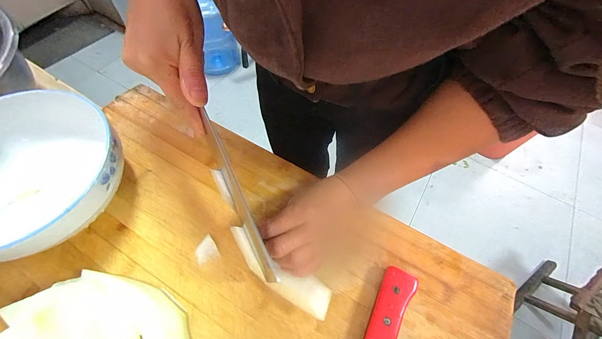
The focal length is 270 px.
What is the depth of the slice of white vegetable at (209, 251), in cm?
29.0
